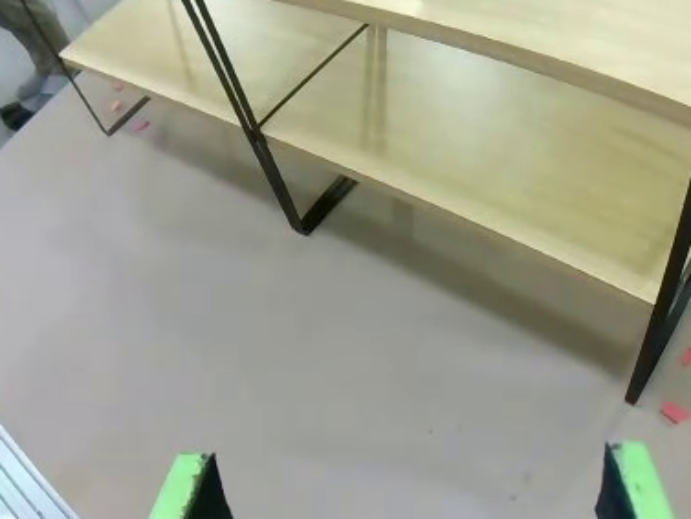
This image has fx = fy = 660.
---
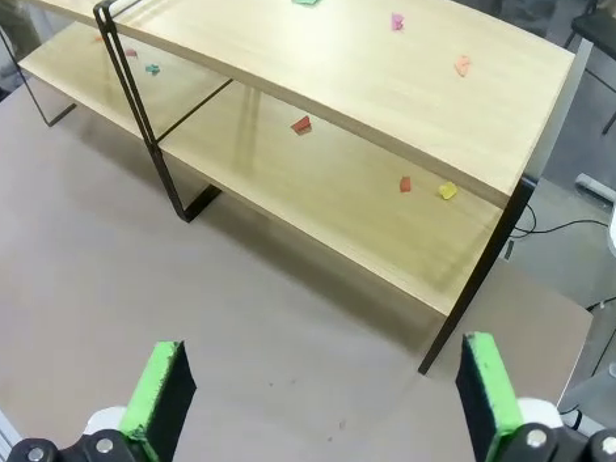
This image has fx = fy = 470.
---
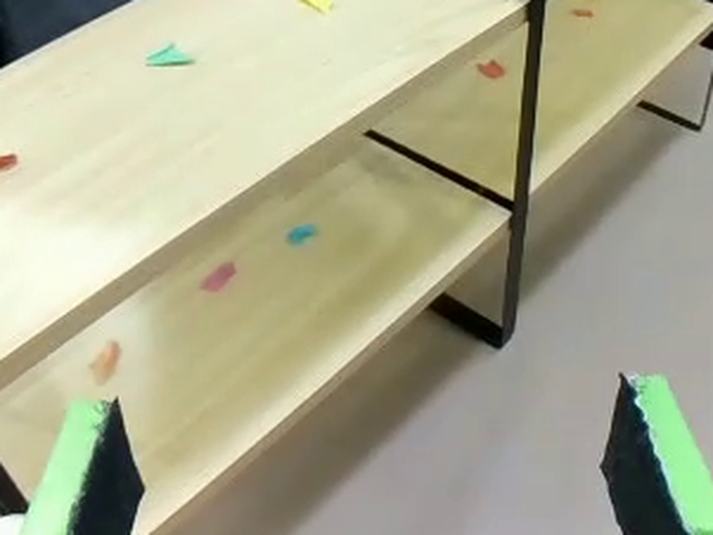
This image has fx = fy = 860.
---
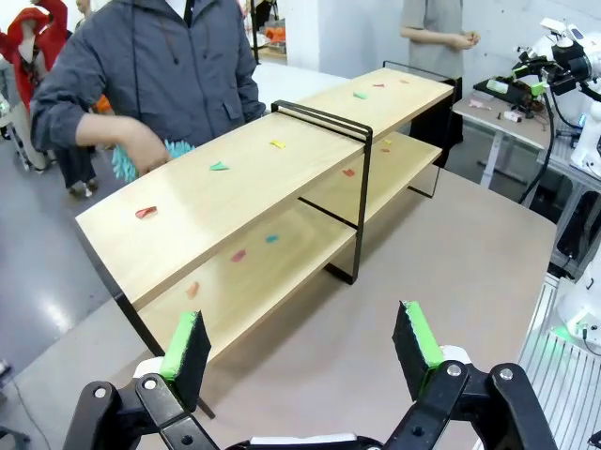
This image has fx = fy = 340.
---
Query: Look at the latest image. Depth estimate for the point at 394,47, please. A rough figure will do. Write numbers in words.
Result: Two hundred forty-two centimetres.
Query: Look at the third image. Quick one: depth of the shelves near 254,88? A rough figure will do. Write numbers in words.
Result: Forty-four centimetres.
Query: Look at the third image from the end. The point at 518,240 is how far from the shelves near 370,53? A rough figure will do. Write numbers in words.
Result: One hundred fifty-six centimetres.
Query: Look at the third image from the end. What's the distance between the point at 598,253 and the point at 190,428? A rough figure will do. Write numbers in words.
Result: One hundred seventy-three centimetres.
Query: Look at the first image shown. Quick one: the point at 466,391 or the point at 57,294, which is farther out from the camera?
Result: The point at 57,294.
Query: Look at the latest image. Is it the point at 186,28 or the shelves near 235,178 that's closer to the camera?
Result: The shelves near 235,178.
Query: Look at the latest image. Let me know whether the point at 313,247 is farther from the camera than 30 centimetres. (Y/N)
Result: Y.
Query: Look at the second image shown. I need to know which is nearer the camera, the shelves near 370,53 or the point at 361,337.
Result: The shelves near 370,53.
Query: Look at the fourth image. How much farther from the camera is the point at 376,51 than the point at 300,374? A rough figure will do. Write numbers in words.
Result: One hundred sixty-nine centimetres.
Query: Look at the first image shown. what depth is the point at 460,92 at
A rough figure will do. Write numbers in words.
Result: Fifty-nine centimetres.
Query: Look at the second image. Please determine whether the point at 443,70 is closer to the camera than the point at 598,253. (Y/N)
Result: Y.
